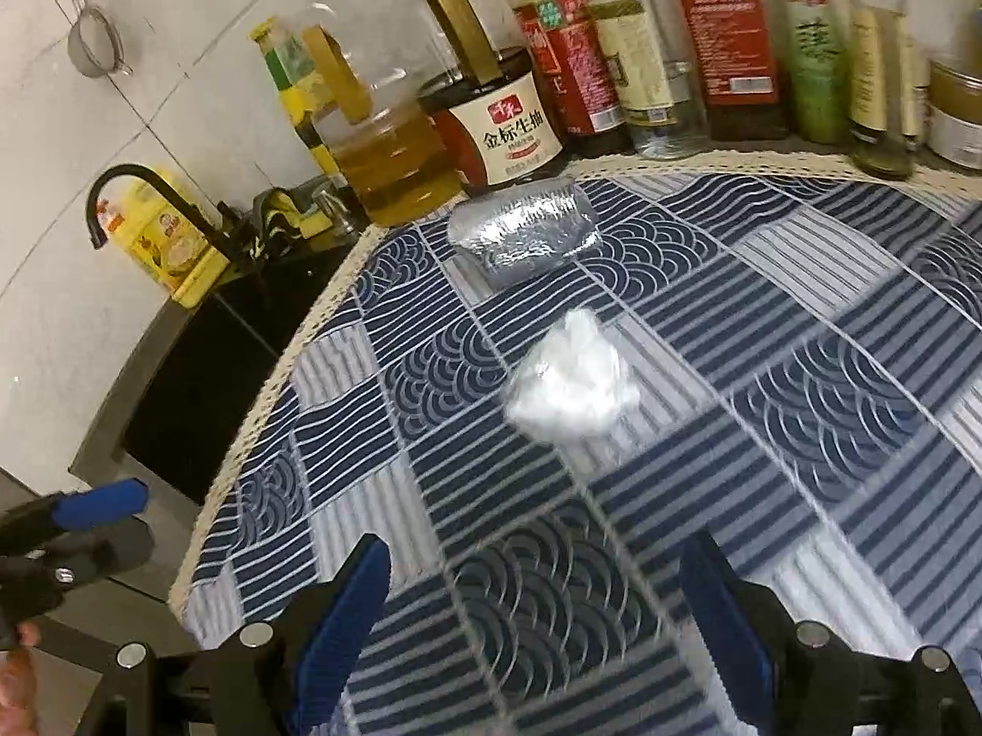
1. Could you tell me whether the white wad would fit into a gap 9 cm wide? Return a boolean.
true
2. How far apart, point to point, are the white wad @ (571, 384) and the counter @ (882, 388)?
approx. 14.3 cm
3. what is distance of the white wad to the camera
approx. 18.9 cm
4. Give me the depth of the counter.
approx. 16.9 cm
